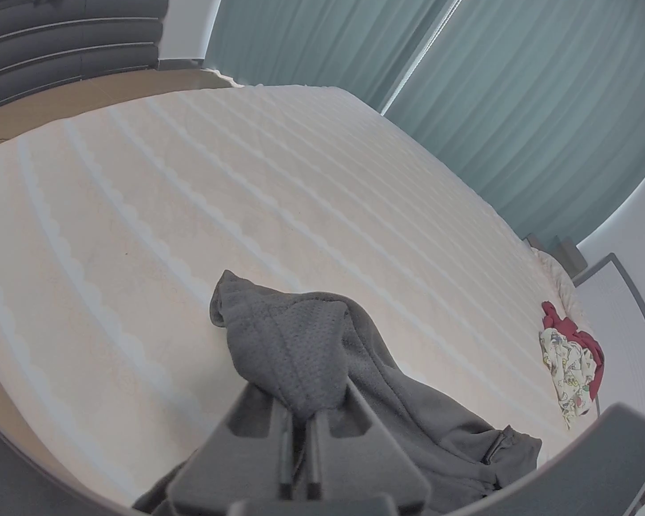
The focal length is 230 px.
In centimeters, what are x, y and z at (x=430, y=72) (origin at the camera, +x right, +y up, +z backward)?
(67.7, 106.6, -104.5)

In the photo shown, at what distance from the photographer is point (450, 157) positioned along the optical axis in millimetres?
1329

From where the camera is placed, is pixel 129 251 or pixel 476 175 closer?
pixel 129 251

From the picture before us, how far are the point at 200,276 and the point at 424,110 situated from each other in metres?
1.56

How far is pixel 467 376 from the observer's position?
1.018 ft

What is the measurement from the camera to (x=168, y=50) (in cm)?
108.3

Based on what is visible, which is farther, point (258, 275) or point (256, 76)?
point (256, 76)

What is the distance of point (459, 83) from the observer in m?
1.03

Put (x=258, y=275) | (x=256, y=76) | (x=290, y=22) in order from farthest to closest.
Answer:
(x=256, y=76) > (x=290, y=22) > (x=258, y=275)

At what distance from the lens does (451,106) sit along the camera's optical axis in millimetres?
1131

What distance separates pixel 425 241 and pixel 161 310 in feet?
1.53

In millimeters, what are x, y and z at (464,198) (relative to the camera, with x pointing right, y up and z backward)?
(629, 245, -912)

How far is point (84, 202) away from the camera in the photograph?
0.16 metres

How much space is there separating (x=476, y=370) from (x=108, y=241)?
51.8cm

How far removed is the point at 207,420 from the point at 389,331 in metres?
0.22

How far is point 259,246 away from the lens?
0.834ft

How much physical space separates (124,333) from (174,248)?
0.303ft

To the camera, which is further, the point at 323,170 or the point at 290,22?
the point at 290,22

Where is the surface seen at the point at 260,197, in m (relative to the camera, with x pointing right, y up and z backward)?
(-0.084, 0.082, -0.298)

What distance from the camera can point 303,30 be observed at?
108.9 centimetres

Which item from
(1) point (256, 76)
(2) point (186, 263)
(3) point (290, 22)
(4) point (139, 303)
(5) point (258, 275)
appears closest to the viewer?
(4) point (139, 303)

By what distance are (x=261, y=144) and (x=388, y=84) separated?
1295 mm

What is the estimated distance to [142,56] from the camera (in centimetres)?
93.4
